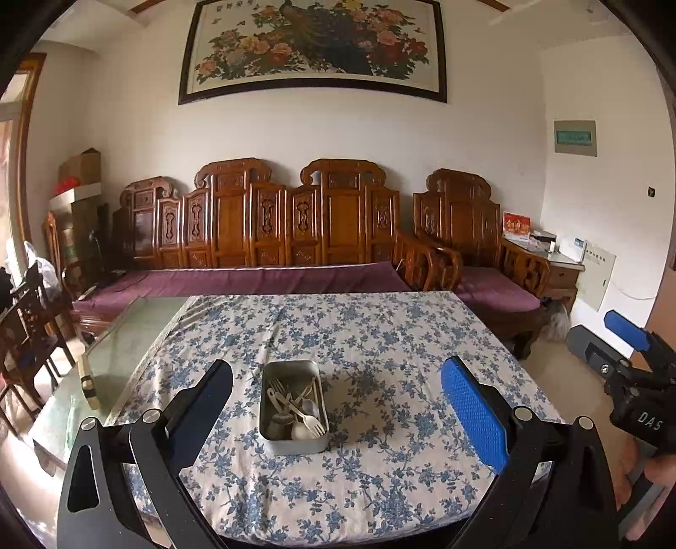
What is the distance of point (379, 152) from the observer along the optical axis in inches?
58.02

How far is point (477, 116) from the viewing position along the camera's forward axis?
53.81 inches

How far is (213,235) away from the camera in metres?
1.499

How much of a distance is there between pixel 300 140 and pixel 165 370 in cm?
144.2

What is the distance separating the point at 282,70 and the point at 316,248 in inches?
47.64

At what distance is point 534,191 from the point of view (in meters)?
1.585

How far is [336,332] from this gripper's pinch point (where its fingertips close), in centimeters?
63.7

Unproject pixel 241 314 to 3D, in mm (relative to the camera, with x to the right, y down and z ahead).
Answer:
(-321, 91, 828)

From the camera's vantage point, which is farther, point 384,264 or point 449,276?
point 384,264

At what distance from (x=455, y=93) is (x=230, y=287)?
192.5 cm

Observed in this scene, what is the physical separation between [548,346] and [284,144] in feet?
7.446

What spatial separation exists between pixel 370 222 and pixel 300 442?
1.378 m

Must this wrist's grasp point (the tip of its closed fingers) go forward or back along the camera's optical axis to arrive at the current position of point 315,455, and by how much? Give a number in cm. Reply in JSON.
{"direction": "forward", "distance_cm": 26.6}

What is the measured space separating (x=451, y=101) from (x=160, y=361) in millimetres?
2096

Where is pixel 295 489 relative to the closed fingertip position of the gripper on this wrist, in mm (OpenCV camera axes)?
(-70, 298, 198)

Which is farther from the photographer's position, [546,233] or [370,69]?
[546,233]

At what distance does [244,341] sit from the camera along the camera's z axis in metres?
0.694

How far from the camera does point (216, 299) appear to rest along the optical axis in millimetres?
910

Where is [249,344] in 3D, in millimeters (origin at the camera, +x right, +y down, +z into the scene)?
(-248, 160, 687)

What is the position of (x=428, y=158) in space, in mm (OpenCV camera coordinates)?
(603, -850, 1498)

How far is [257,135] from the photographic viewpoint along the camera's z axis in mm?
1376

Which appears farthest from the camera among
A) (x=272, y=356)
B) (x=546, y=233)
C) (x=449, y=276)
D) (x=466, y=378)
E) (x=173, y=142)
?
(x=546, y=233)

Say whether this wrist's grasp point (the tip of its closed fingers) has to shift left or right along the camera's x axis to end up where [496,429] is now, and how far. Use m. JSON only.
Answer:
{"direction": "right", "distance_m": 0.052}

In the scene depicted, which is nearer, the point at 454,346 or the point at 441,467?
the point at 441,467

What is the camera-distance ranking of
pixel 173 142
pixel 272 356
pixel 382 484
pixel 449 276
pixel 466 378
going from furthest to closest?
pixel 173 142 > pixel 449 276 > pixel 272 356 > pixel 382 484 > pixel 466 378

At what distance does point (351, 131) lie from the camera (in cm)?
141.5

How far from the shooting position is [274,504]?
0.976ft
